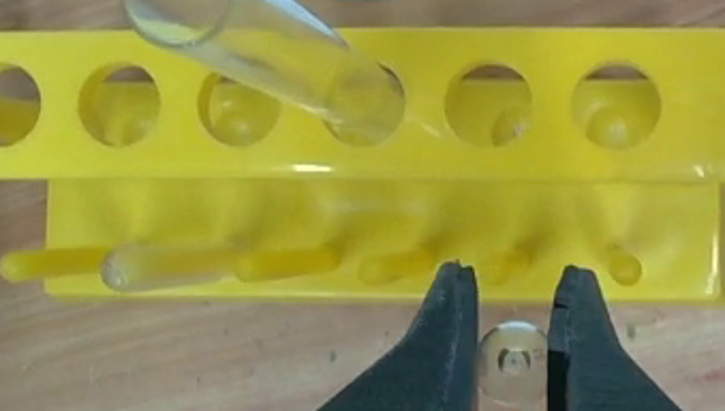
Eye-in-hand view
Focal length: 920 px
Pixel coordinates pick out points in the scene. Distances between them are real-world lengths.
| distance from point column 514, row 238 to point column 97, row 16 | 17cm |
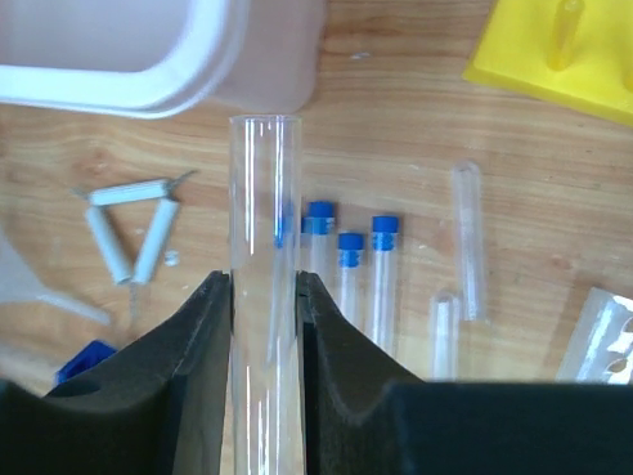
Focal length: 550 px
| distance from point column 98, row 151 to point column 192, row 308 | 27cm |
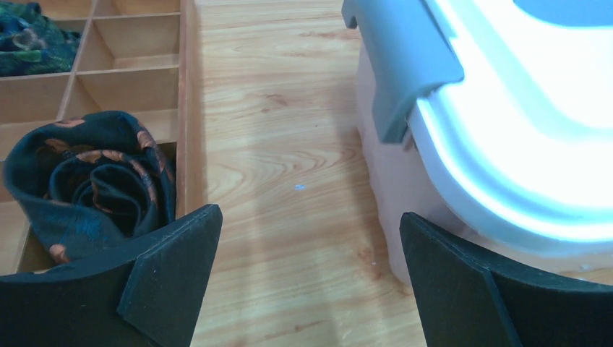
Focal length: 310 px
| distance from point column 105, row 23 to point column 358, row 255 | 32cm |
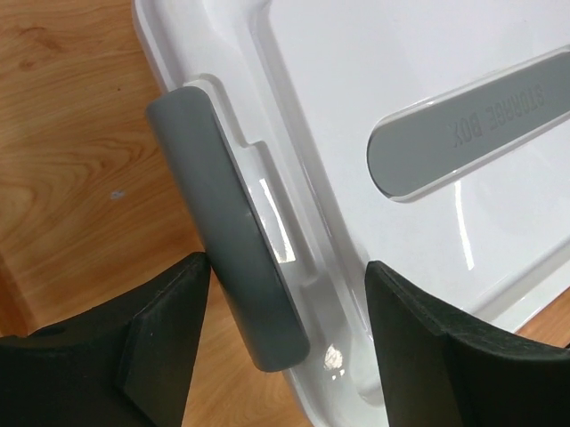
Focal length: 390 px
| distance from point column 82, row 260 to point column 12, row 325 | 5cm |
